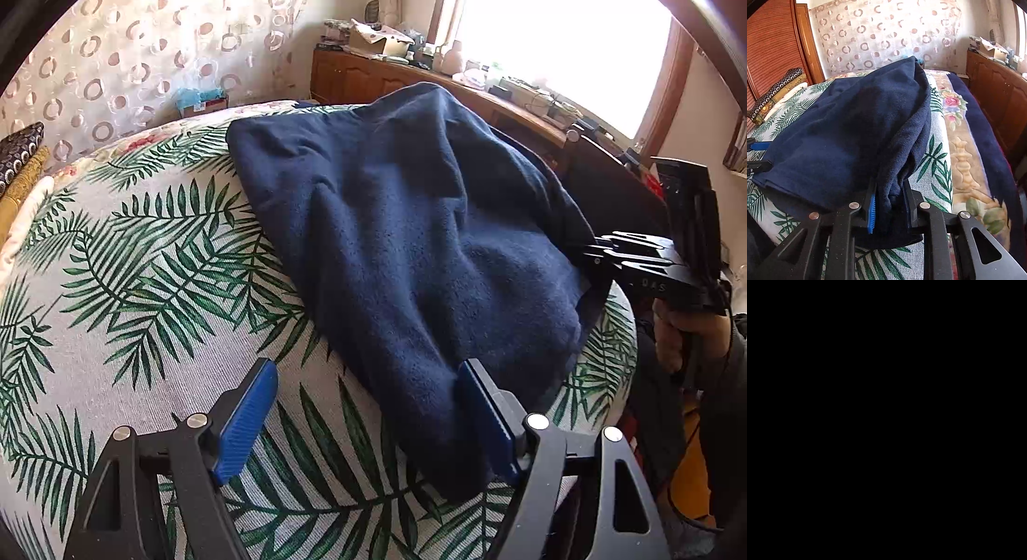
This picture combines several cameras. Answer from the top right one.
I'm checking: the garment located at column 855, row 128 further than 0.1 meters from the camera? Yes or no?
Yes.

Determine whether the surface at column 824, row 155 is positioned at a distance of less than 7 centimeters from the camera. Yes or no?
No.

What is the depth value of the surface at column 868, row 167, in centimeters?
Approx. 13.6 centimeters.

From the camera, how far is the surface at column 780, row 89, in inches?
Approx. 16.5 inches.

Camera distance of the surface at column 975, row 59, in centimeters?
Approx. 117.5 centimeters.

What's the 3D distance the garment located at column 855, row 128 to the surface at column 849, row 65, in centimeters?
Approx. 225.1 centimeters.

